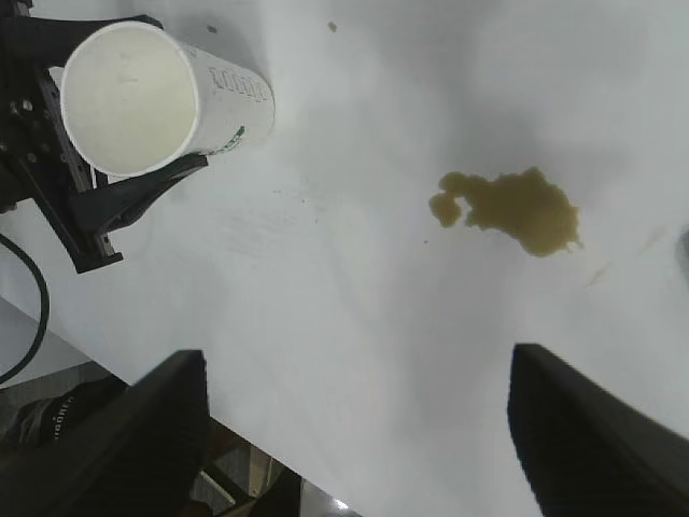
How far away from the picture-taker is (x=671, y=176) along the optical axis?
24.5 cm

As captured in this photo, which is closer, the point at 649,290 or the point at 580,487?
the point at 580,487

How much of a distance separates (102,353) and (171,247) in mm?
149

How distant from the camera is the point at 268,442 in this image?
1.355 ft

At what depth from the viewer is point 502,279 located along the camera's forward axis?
0.30 meters

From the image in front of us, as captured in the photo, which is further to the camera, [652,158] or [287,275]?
[287,275]

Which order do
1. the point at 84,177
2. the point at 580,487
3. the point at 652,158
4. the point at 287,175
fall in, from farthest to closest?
the point at 287,175 > the point at 84,177 > the point at 652,158 > the point at 580,487

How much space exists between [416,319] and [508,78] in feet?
0.48

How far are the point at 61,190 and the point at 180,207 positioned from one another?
146 millimetres

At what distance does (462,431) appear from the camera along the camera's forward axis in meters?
0.32

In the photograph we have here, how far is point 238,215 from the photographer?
41.1cm

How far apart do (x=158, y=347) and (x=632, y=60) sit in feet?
1.34

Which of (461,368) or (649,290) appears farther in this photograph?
(461,368)

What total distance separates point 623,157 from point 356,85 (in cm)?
15.6

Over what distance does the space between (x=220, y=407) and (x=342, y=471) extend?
0.12m

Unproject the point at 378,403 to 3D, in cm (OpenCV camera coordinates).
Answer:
(2.0, 10.1, 35.5)

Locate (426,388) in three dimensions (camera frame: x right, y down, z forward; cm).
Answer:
(4.8, 8.5, 33.4)

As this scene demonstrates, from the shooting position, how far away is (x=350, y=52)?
33.3 centimetres

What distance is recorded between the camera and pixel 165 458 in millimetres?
98

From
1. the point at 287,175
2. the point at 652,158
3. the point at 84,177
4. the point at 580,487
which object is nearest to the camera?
the point at 580,487

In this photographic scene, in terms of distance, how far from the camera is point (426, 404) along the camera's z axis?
33.5cm

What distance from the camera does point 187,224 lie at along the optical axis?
44.5cm

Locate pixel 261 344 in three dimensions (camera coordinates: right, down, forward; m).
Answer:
(-0.064, 0.072, 0.410)
